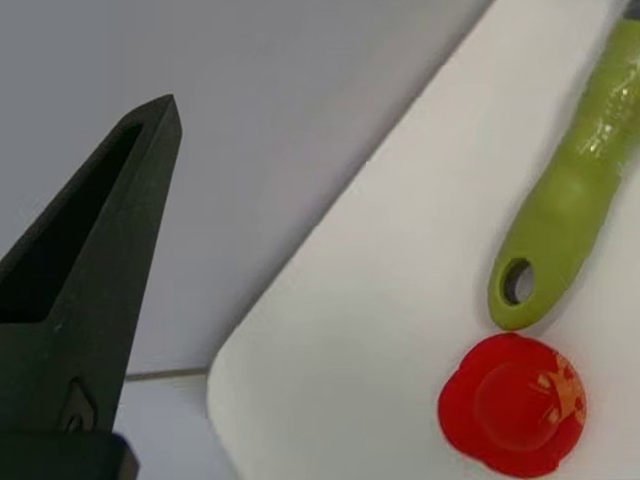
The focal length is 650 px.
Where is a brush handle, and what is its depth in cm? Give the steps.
Pixel: (635, 73)
Edges: (551, 160), (614, 193)
Apparent span = √((614 - 551)² + (193 - 160)²) = 71 px
True span ≈ 2.5 cm
Depth = focal length × true span / apparent span = 650 × 2.5 / 71 = 22.9 cm
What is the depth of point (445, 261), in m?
0.284
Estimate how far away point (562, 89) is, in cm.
27.3
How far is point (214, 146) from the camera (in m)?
0.255
